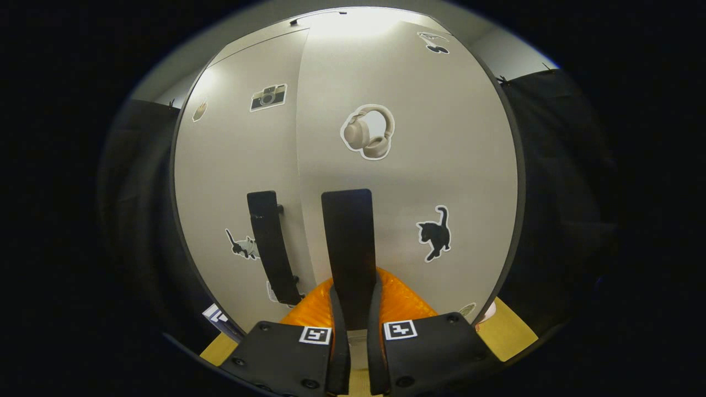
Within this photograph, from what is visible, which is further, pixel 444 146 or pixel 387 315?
pixel 444 146

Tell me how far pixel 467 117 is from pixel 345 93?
5.03 inches

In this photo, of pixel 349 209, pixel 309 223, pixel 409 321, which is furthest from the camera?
pixel 309 223

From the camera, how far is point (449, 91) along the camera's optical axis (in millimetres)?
132

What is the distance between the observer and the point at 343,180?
5.93 inches

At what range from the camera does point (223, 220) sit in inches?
7.15

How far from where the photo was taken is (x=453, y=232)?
156 millimetres

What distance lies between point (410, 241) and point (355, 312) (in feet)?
0.290

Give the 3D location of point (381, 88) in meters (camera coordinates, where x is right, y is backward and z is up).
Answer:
(0.026, -0.136, 0.125)

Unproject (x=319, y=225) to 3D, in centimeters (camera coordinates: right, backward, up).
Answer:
(-3.1, -15.5, -2.4)

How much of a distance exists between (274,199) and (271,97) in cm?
14.3

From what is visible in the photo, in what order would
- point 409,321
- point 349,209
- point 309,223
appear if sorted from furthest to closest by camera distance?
point 309,223 > point 349,209 > point 409,321

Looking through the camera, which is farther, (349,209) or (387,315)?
(349,209)

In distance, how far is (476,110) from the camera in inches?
5.26

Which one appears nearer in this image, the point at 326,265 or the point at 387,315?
the point at 387,315

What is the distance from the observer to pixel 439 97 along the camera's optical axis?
134 mm

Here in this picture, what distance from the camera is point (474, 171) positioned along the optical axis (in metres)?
0.145

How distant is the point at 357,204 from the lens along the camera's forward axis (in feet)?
0.369

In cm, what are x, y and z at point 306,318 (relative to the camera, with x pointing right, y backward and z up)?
(-2.7, -7.8, -7.5)

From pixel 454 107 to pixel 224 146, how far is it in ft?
0.891

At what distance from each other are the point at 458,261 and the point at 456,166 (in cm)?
11.6

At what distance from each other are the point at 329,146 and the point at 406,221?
0.103 meters

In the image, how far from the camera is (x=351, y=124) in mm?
143
